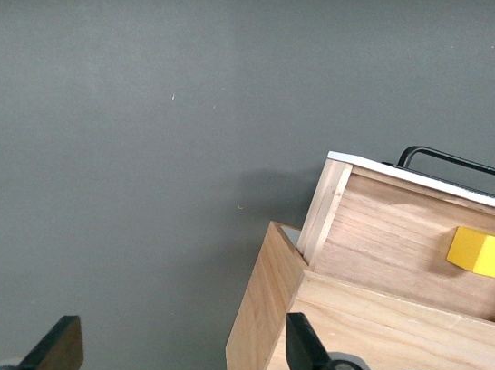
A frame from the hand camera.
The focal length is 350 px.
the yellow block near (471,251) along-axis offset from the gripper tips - 10.1 in
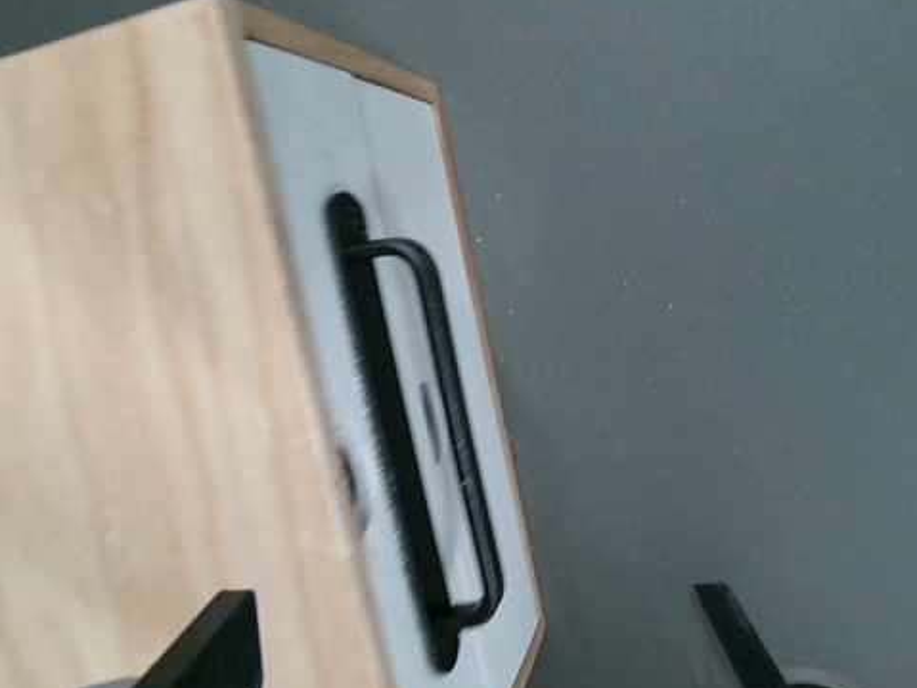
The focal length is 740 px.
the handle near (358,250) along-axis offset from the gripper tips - 5.2 in
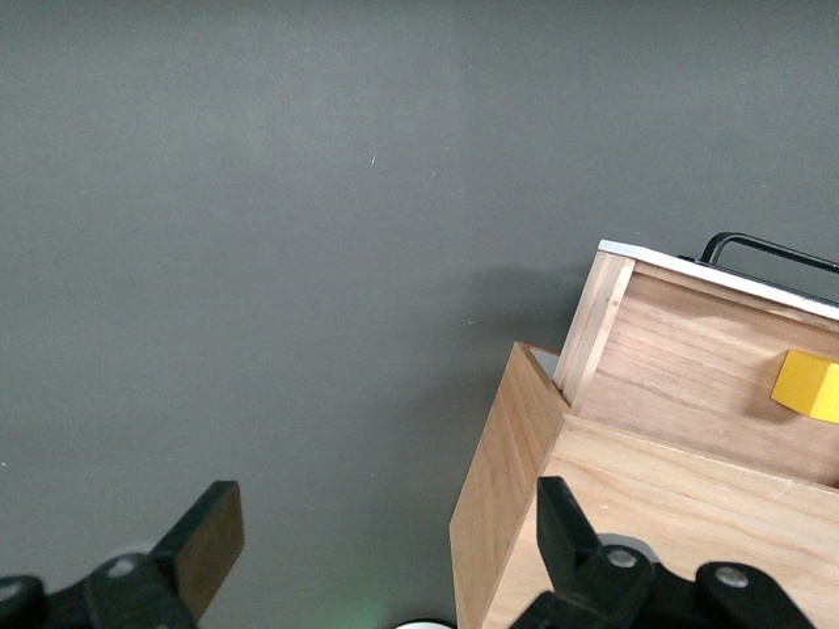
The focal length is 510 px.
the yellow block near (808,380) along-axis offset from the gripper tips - 10.1 in
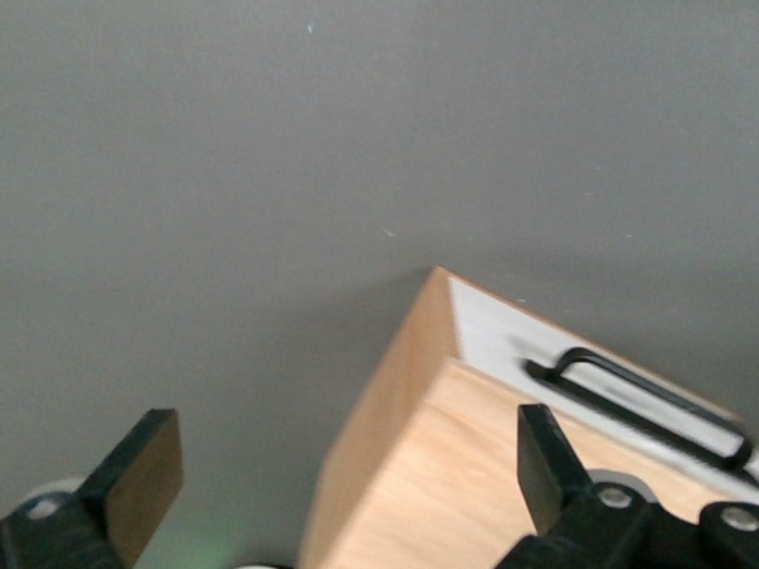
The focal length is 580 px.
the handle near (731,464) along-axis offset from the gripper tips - 9.7 in
